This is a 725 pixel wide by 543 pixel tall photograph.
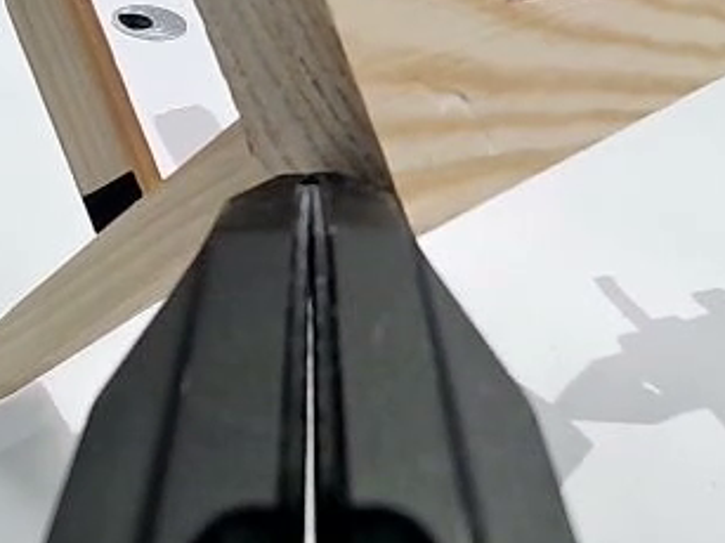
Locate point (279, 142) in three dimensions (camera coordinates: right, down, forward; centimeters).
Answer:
(-1.3, -2.0, 10.6)

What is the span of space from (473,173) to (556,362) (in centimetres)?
28.6

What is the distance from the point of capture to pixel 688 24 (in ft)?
0.50

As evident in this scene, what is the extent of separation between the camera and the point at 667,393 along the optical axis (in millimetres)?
378

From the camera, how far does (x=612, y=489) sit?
32.4 cm

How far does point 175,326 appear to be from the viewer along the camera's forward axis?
0.07 m

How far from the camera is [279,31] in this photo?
0.319ft

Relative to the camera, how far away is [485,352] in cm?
6.9

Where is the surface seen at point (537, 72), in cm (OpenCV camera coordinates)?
(2.9, -3.3, 11.6)

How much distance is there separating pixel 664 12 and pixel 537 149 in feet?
0.19

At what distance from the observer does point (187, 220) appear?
0.422 feet

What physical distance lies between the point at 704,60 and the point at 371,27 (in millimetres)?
95

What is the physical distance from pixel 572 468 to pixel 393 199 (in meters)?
0.27

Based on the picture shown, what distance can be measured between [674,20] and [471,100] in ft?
0.23

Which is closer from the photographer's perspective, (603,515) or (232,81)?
(232,81)

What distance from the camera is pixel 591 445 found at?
33.9 cm

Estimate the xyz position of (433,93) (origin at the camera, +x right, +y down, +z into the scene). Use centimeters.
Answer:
(1.0, -2.6, 10.0)

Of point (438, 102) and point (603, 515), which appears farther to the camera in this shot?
point (603, 515)

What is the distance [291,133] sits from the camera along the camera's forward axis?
10.3cm

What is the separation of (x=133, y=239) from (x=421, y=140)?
70mm
